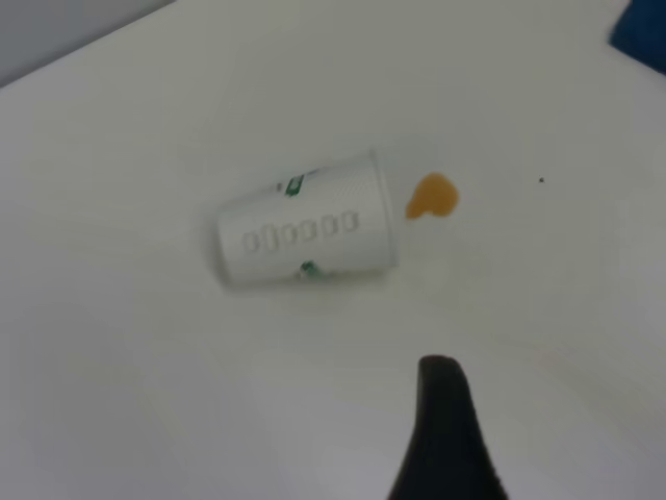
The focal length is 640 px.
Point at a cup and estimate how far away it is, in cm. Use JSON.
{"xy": [319, 224], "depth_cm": 43.2}
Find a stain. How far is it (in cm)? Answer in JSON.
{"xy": [435, 197], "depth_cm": 54.1}
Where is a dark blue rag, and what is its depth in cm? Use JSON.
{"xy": [639, 33], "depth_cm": 57.5}
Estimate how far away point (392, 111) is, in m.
0.569
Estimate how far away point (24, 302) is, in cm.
48.8
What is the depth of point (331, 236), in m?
0.432
